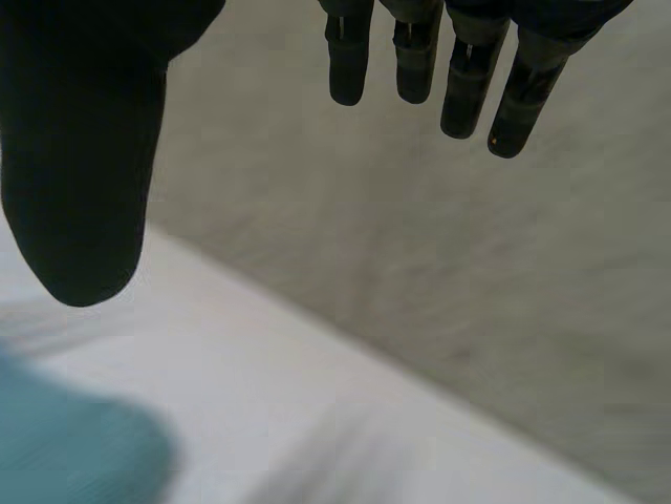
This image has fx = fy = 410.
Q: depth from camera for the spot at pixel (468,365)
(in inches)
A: Around 23.6 in.
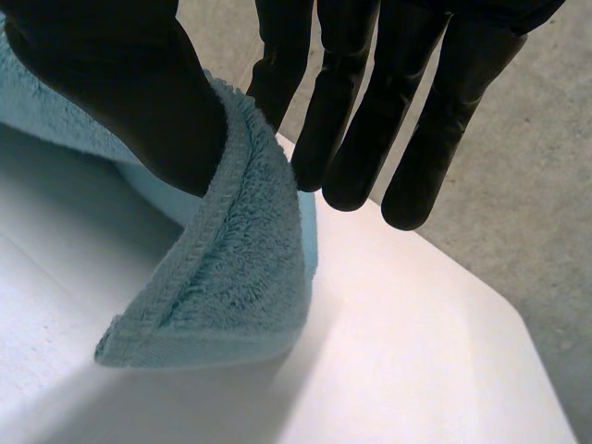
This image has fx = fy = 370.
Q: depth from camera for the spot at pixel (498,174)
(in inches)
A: Around 23.3 in.
